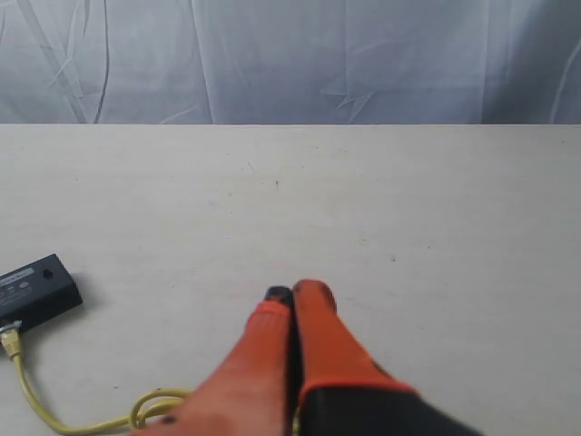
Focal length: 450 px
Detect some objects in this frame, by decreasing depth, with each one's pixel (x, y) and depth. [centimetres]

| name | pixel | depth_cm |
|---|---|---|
| grey plastic sheet | [62, 61] | 81.1 |
| black rectangular box | [34, 293] | 35.9 |

